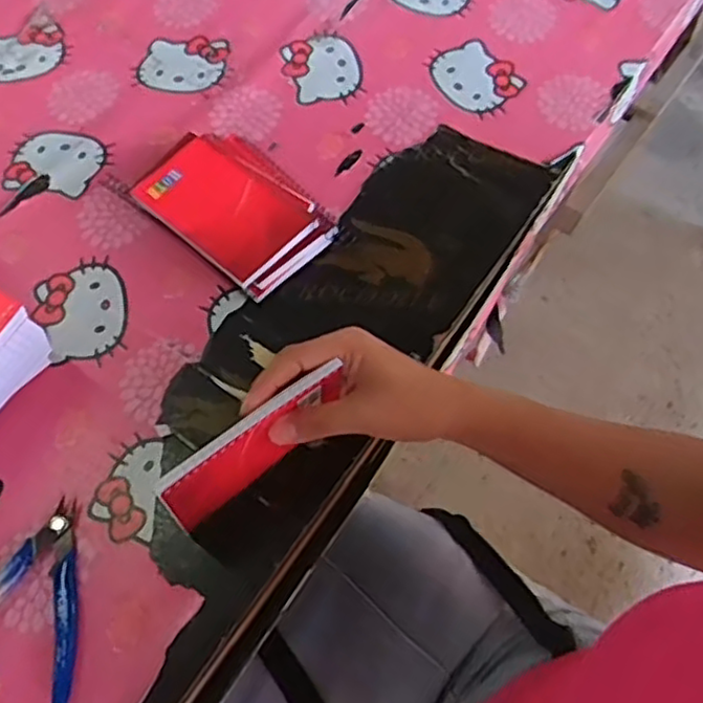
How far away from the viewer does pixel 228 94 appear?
0.653m

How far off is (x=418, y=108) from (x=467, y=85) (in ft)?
0.184

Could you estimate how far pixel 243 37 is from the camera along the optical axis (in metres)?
0.689

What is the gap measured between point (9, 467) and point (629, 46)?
2.204ft

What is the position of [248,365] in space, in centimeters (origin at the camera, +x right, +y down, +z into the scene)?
(-7.8, 1.0, 53.4)

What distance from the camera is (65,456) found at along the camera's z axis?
499 mm

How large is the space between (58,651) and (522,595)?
380 mm

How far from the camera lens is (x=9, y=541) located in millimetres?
470

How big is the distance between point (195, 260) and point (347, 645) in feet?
1.165

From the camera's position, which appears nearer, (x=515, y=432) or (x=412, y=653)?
(x=515, y=432)

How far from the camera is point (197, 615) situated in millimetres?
454

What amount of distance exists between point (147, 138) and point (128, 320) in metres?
0.181

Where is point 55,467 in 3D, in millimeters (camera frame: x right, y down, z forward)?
(-210, 82, 494)

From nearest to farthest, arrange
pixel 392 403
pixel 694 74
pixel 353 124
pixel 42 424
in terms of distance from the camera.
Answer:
pixel 392 403, pixel 42 424, pixel 353 124, pixel 694 74

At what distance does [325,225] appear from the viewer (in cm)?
56.0

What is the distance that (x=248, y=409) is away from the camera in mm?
426

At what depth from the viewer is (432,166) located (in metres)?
0.627

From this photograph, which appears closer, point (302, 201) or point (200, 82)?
point (302, 201)

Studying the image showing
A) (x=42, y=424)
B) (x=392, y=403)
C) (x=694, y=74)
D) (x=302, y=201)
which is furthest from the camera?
(x=694, y=74)

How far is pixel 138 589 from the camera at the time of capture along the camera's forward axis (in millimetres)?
459

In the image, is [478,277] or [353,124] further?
[353,124]

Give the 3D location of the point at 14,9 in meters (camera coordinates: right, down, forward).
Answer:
(-0.344, -0.348, 0.700)

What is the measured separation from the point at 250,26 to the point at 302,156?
7.15 inches
